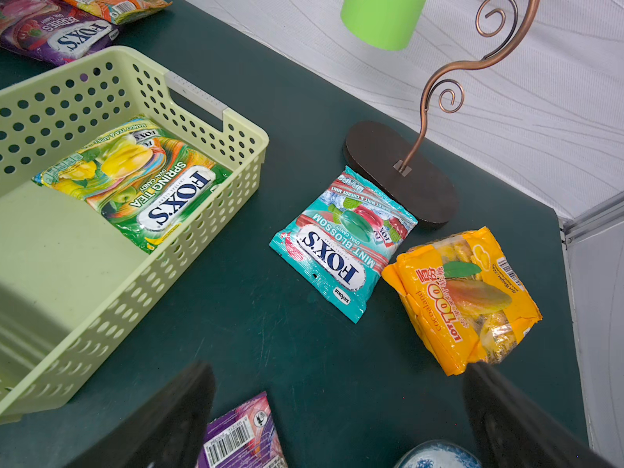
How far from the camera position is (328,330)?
1.014ft

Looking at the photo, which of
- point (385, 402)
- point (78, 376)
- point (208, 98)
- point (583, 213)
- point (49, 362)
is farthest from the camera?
point (583, 213)

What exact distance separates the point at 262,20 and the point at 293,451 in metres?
0.641

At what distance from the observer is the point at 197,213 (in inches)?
9.86

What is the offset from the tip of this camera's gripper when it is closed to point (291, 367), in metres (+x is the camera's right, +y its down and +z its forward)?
(-0.030, 0.083, 0.188)

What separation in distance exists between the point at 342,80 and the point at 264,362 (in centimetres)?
49.2

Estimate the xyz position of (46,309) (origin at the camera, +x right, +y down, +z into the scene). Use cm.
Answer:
(-23.9, 6.4, 26.4)

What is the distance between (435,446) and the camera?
0.765 ft

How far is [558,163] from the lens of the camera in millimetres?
448

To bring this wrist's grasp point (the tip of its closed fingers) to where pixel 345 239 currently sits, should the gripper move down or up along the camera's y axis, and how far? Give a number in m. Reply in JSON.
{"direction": "up", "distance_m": 0.042}

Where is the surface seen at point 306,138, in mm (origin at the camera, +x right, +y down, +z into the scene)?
(-6, -152, 446)

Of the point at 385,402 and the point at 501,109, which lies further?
the point at 501,109

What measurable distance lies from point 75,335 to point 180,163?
0.688ft

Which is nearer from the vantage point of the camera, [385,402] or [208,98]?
[385,402]

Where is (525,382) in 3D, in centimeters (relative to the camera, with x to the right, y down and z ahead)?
(28.4, 18.3, 32.6)

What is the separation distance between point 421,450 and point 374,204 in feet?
0.879

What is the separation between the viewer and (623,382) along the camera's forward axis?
1.170 feet

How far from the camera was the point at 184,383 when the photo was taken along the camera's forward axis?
84 mm

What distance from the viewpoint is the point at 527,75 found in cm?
38.1

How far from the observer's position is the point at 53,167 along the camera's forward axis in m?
0.309

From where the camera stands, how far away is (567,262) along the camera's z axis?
0.462m

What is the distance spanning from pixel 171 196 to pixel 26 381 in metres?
0.189

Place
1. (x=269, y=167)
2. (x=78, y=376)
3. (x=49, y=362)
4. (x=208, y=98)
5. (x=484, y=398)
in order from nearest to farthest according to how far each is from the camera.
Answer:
1. (x=484, y=398)
2. (x=49, y=362)
3. (x=78, y=376)
4. (x=208, y=98)
5. (x=269, y=167)

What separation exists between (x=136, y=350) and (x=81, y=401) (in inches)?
1.85

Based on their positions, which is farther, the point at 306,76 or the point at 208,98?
the point at 306,76

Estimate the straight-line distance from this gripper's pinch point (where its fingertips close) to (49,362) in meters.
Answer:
0.195

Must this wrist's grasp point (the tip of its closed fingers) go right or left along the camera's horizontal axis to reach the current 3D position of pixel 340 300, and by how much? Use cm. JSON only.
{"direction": "right", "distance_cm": 2.8}
